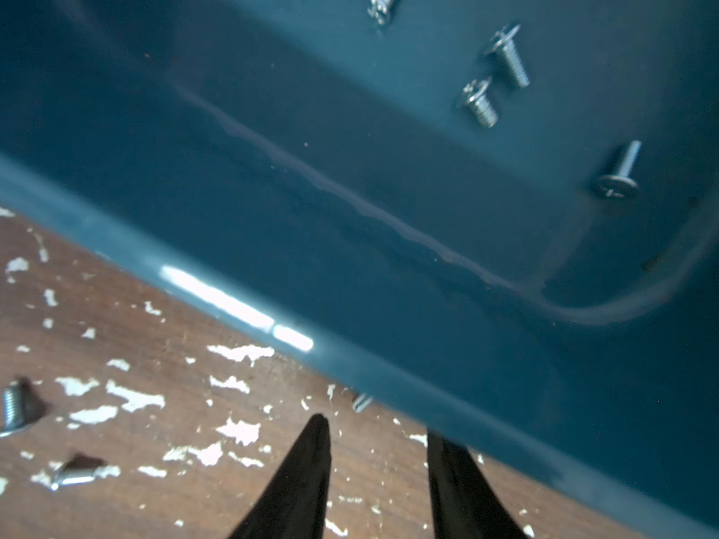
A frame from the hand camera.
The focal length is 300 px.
In the end effector frame, what up/down move lines me up with the small grey screw at (473, 96)?
(A) 8.9 centimeters up (B) 8.9 centimeters down
(A)
What distance lies between the small silver screw at (383, 17) and the tips of the gripper?
(A) 11.8 centimeters (B) 6.8 centimeters
(A)
How far forward along the tool axis does the small grey screw at (473, 96) sit relative to the gripper's fingertips?
(A) 7.0 centimeters (B) 4.1 centimeters
(B)
